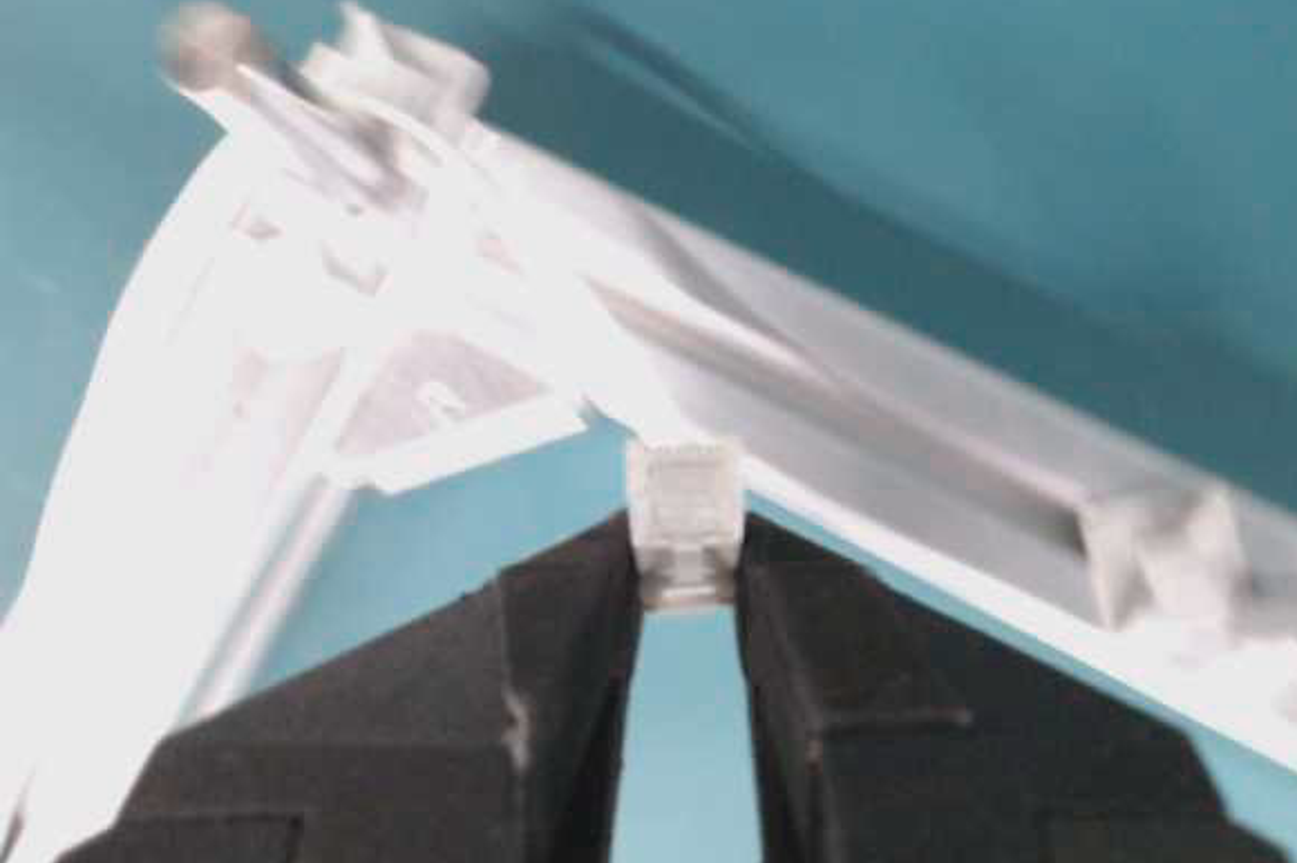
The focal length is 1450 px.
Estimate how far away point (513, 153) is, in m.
0.212
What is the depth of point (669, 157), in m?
0.243
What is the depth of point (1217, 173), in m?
0.239
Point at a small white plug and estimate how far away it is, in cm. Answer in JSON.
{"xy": [683, 526], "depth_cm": 14.8}
